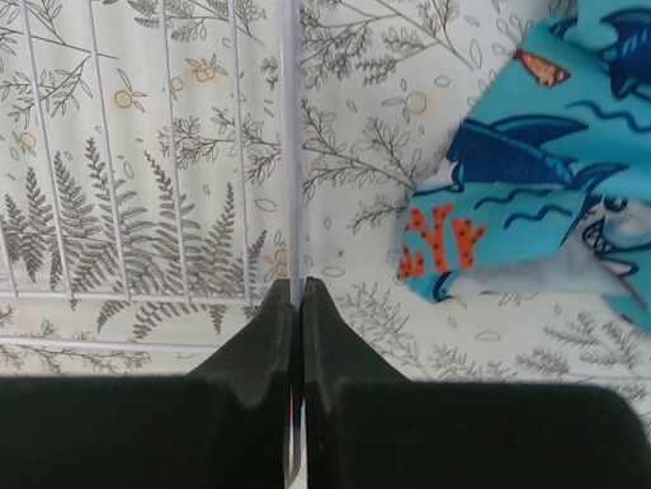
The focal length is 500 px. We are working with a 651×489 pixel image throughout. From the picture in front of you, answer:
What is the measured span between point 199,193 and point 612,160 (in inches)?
6.77

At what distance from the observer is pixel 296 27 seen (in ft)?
0.685

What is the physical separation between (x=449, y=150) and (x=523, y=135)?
0.096 ft

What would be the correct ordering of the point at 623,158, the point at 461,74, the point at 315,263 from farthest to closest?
the point at 315,263 → the point at 461,74 → the point at 623,158

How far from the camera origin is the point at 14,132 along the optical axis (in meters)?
0.238

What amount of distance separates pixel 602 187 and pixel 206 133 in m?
0.163

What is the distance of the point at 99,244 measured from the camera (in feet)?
0.821

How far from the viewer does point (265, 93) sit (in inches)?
8.69

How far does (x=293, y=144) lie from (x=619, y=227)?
138mm

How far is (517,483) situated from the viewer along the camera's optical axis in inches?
1.24

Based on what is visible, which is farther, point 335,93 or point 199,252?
point 199,252

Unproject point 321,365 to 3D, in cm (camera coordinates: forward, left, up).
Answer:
(8.5, 0.1, -2.0)

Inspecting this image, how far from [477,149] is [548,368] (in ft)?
0.383

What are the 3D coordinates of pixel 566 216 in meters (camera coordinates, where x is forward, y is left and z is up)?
(0.190, -0.091, 0.011)

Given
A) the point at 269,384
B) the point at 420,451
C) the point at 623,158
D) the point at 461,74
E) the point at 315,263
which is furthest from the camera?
the point at 315,263

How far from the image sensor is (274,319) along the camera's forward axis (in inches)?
4.29

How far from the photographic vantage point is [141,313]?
25.9 cm

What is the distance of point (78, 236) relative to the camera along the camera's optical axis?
0.821ft

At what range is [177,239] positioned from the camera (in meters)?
0.245

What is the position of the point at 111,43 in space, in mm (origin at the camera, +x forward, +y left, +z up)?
(221, 99, 92)

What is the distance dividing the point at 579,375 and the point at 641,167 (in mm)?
115

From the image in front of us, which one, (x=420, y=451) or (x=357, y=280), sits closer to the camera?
(x=420, y=451)

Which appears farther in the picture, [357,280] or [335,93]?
[357,280]
